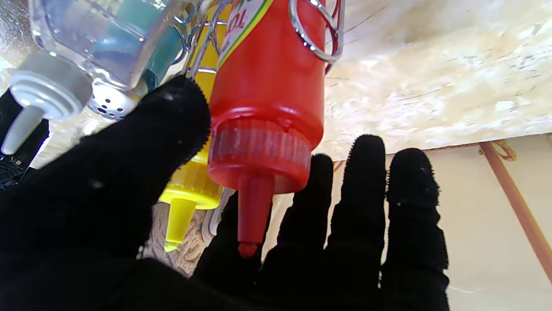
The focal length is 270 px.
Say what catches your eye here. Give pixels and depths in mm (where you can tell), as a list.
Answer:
- wire ring (314, 39)
- yellow squeeze bottle (181, 205): 135 mm
- clear bottle (93, 29)

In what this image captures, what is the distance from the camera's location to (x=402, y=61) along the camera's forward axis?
0.208 m

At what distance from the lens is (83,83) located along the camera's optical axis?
90 mm

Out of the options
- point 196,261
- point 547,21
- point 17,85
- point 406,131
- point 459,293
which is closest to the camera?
point 17,85

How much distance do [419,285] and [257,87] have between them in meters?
0.088

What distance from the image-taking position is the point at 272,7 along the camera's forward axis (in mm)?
103

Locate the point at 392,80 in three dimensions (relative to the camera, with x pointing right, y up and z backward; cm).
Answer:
(9.8, 6.3, -22.6)

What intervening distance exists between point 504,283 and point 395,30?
23.0 centimetres

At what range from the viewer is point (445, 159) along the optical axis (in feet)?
1.005

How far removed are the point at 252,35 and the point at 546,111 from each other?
0.899 ft

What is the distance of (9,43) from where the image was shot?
0.826ft

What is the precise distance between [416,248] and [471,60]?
0.171 metres

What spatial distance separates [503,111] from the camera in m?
0.238

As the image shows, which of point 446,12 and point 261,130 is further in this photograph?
point 446,12

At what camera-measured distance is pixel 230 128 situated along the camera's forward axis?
0.302 feet

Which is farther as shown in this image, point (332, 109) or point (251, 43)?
point (332, 109)

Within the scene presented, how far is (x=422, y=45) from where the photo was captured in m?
0.193

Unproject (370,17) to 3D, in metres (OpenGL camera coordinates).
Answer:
(0.063, 0.093, -0.181)
